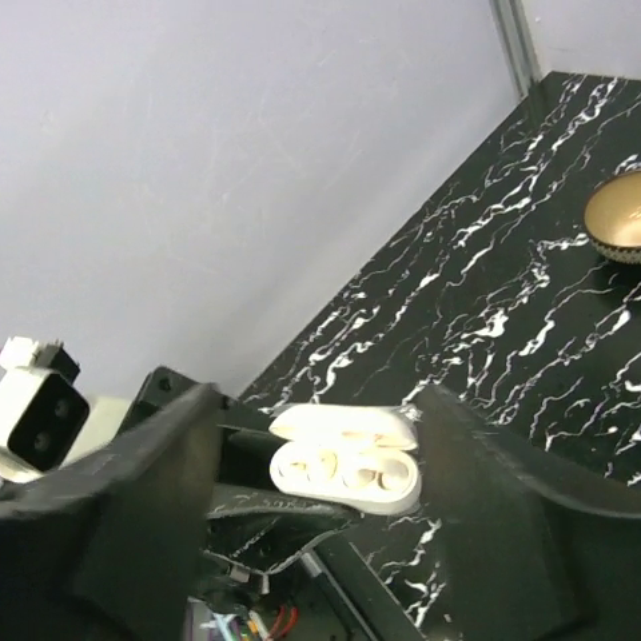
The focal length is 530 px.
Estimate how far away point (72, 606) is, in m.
0.064
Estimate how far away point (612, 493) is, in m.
0.071
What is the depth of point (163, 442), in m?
0.099
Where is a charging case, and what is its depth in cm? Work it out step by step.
Location: (345, 454)
Opposite edges: (342, 503), (348, 406)
Span in pixels = √((348 - 342)² + (503 - 406)²) = 97 px
Real span ≈ 4.1 cm
Depth = focal length · real span / span in pixels = 530 · 4.1 / 97 = 22.4 cm
